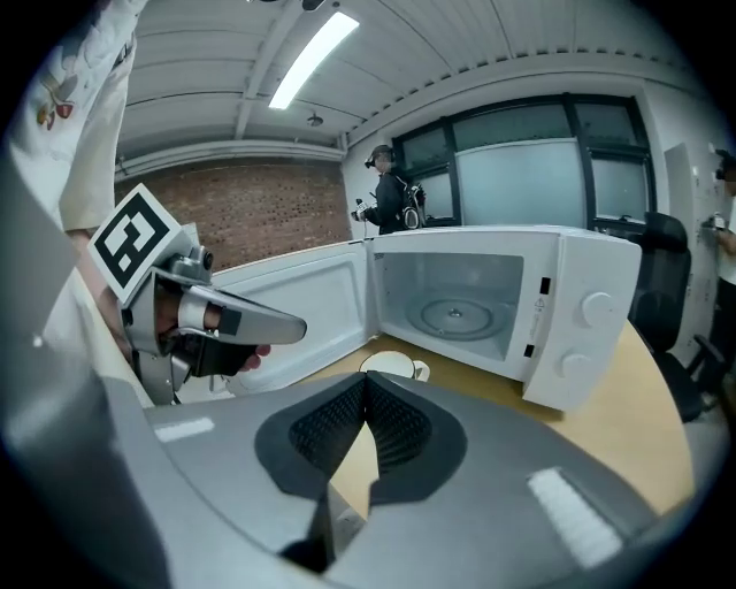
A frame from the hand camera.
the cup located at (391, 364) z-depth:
23.8 cm
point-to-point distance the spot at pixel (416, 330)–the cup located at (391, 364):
16.1 cm
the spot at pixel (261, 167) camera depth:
211.6 cm
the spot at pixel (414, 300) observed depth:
51.6 cm
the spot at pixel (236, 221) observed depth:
207.1 cm
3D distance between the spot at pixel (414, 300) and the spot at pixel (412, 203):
104.6 cm
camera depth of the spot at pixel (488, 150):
154.4 cm
